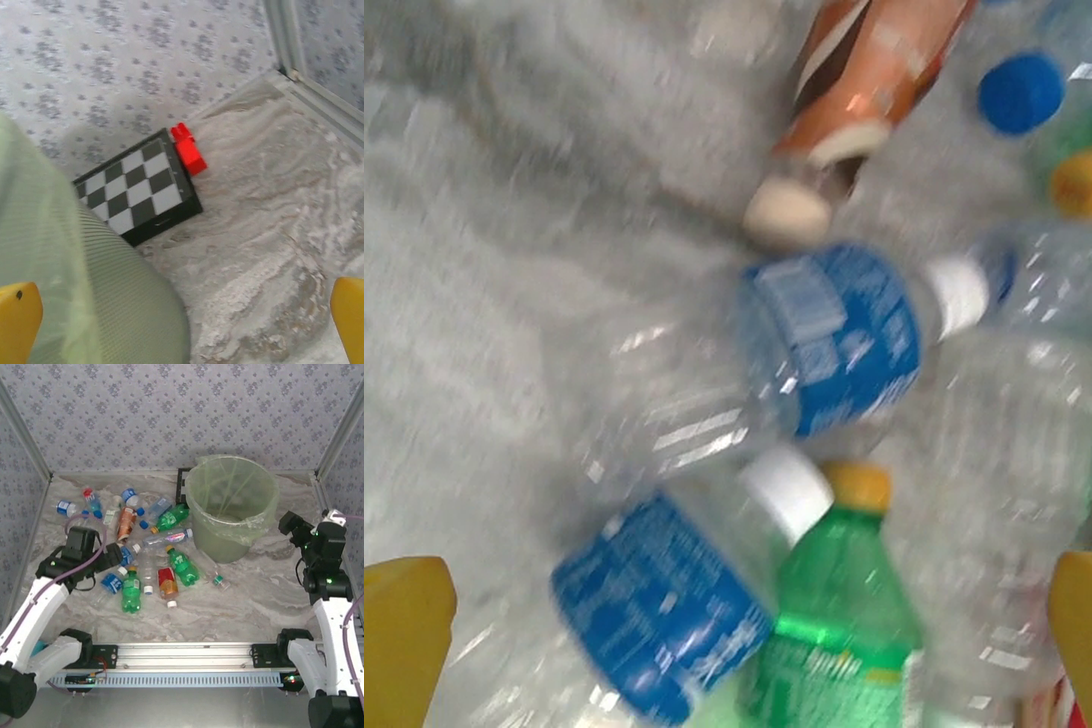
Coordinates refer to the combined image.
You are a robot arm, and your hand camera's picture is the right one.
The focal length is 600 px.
Operator: Tell me whether the green bottle near (832,607) is above or below the gripper axis in the wrist view, and how far. Report lengths in mm.
Robot: down by 92 mm
Operator: The blue-label bottle near (832,341): how far in front of the fingers, along the direction the hand points (mm)?
Robot: 107 mm
Operator: I'm aiming for the blue-label bottle near (832,341): left or right from here?
Robot: right
Operator: Does the green bottle near (832,607) lie on the left-hand or right-hand side of the gripper?
Robot: right
Operator: How far ahead of your fingertips is the green bottle near (832,607), counting only the way the gripper faces (mm)?
Robot: 80 mm
